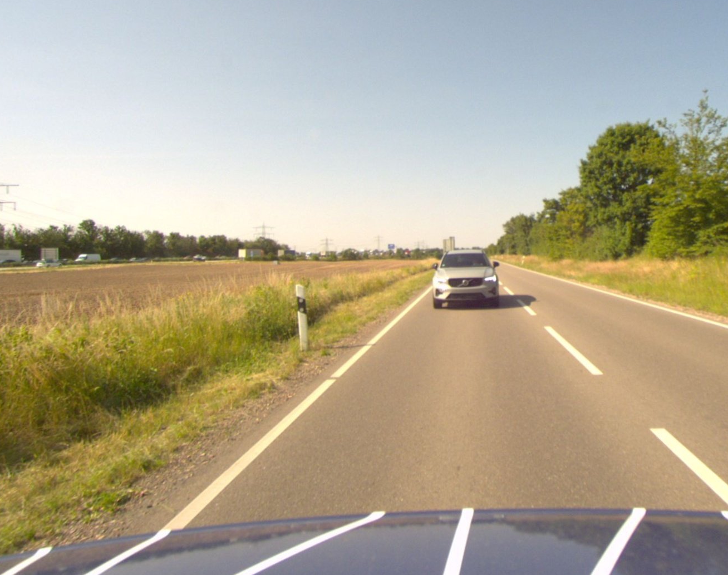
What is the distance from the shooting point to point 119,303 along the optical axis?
2250 cm

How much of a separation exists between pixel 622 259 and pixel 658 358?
75.5 feet

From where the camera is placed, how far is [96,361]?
22.3 ft

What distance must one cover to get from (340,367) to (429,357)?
1386 mm

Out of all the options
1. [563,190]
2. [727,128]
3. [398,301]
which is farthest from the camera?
[563,190]

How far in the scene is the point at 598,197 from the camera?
92.4 feet

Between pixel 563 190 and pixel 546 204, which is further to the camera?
pixel 546 204

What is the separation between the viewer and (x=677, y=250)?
20.6 meters

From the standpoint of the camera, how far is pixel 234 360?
8.66 metres

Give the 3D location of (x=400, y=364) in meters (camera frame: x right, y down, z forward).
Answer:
(0.65, 1.17, 7.86)

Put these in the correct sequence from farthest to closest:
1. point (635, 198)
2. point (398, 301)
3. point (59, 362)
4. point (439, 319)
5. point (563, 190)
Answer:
point (563, 190) > point (635, 198) > point (398, 301) > point (439, 319) > point (59, 362)

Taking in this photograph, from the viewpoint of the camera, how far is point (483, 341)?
9.30 m

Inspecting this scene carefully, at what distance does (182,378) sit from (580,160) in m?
27.3

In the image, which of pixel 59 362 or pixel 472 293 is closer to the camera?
pixel 59 362

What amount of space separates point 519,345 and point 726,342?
357cm

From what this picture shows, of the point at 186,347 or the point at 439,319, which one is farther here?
the point at 439,319

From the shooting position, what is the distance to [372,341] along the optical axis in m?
10.0

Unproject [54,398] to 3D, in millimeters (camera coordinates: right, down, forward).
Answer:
(-3089, 1128, 6187)

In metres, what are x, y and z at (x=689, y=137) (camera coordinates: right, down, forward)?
(15.09, -6.89, 20.49)

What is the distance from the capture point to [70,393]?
622 cm

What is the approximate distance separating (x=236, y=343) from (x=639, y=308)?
10.0 meters

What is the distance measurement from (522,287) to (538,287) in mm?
709

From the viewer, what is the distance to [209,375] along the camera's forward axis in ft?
27.7
